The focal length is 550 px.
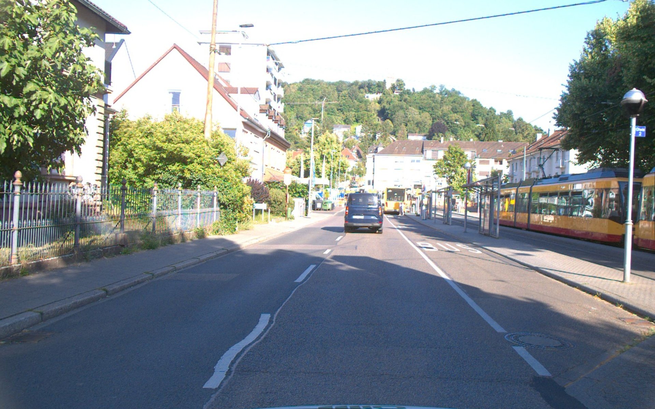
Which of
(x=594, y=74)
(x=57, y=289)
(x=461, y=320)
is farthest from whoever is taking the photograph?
(x=594, y=74)

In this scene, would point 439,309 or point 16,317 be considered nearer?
point 16,317

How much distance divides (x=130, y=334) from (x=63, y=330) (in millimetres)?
1002

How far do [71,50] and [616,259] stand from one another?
1663cm

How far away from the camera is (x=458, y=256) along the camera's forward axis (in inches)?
658

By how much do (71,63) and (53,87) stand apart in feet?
3.87

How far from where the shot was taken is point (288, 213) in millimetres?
39507

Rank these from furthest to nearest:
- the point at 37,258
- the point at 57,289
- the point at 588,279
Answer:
the point at 588,279 > the point at 37,258 > the point at 57,289

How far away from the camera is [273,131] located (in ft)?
189

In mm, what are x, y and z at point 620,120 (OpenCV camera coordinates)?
(16808, -4472, 32167)

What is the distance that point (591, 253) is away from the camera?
65.7ft

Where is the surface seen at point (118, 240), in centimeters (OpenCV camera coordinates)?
(-516, 90, 1325)

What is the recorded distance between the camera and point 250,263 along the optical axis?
14032 millimetres

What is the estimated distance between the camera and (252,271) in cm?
1230

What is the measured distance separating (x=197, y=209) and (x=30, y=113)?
44.0 ft

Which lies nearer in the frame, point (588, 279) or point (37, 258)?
point (37, 258)

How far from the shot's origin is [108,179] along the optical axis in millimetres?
23401

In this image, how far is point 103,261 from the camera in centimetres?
1215

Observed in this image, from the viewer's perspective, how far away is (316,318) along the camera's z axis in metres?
7.42

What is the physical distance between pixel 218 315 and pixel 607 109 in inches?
1232

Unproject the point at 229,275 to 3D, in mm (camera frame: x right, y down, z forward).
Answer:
(-2195, 1503, 11672)

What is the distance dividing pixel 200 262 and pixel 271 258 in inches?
85.9

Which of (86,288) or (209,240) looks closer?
(86,288)
